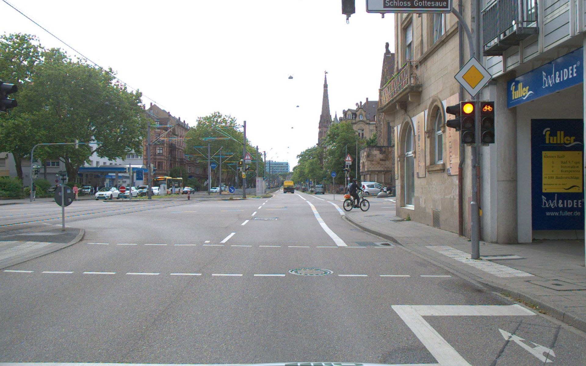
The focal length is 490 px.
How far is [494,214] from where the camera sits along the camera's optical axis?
12.3m

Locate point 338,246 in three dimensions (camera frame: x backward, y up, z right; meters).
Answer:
(-12.15, -1.57, 1.00)

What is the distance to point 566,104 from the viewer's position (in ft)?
40.4

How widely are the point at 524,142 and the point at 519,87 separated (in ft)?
4.76

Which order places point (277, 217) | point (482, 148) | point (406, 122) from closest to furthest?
point (482, 148) → point (406, 122) → point (277, 217)

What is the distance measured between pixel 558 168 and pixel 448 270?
18.6 feet

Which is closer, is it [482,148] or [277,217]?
[482,148]

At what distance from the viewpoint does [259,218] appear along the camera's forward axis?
73.4 feet

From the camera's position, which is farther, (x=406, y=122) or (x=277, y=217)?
(x=277, y=217)

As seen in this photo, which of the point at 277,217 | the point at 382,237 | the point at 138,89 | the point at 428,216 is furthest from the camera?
the point at 138,89

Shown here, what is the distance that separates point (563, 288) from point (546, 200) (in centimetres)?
637

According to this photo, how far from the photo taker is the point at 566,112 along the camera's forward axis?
40.3ft

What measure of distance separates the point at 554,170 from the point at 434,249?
378 centimetres

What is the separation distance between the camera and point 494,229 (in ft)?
40.4

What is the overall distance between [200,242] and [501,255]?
23.5 ft

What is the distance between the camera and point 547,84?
10.3m

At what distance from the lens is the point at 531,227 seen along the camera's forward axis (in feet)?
40.2

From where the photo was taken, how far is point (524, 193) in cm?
1228

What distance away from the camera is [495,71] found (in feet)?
39.8

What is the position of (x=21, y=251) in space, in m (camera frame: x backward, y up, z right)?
(-10.34, -1.43, -5.80)

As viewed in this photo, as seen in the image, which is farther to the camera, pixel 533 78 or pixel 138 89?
pixel 138 89

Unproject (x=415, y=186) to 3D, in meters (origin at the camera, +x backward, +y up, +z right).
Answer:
(-18.63, -0.24, 4.45)

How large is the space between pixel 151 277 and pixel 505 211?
28.4 ft
